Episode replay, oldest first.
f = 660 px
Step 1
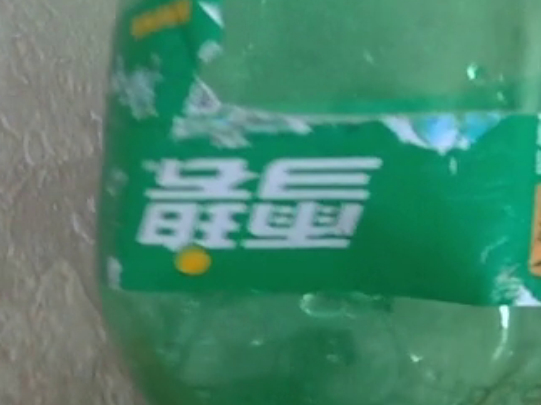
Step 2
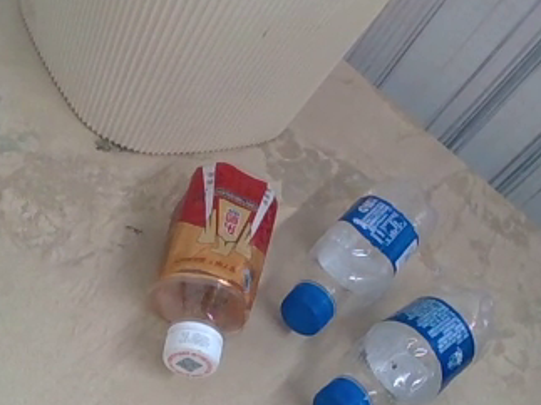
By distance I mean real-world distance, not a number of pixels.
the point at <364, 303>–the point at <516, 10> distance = 0.386 metres
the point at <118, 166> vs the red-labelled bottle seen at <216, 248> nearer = The red-labelled bottle seen at <216, 248>
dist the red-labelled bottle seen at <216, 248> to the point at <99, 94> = 0.142 metres
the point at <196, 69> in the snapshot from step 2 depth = 0.410 metres
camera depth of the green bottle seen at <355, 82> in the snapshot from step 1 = 0.063 metres
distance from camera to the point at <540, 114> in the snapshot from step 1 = 0.065 metres
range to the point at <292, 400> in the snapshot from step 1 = 0.066 metres
